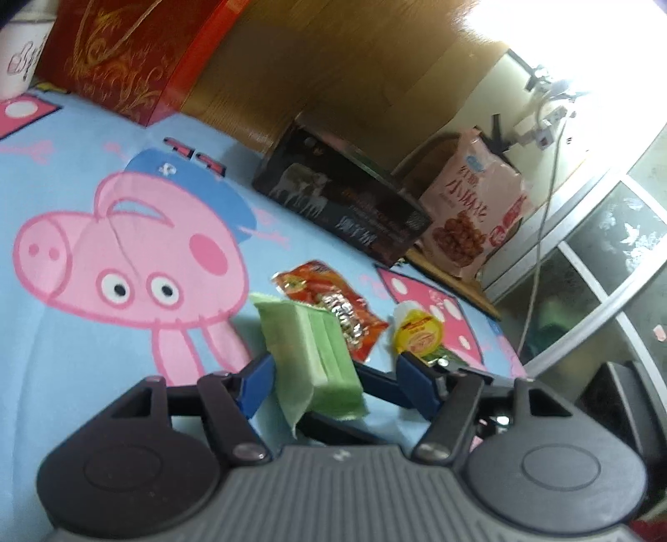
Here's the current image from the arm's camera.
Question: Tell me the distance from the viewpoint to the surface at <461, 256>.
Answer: Somewhere near 0.539 metres.

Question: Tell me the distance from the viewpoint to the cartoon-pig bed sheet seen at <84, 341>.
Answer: Somewhere near 0.103 metres.

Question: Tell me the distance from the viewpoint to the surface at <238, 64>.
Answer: Somewhere near 0.327 metres.

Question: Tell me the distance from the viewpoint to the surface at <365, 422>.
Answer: Somewhere near 0.189 metres.

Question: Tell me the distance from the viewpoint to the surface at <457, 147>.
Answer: Somewhere near 0.465 metres.

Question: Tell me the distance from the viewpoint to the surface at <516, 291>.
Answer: Somewhere near 0.728 metres.

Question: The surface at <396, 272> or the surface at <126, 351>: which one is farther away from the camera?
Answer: The surface at <396, 272> is deeper.

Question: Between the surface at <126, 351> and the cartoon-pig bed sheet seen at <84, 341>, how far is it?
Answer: Just about 0.023 metres.

